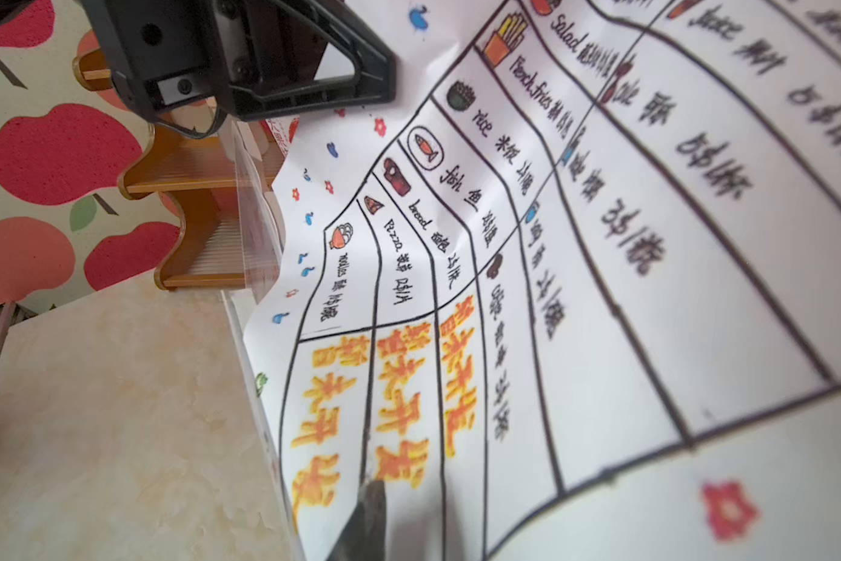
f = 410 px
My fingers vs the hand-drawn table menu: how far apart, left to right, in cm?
right 5.5 centimetres
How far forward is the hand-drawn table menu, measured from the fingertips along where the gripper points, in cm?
1.9 centimetres
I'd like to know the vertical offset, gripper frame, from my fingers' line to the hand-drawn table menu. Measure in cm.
up 8.2 centimetres
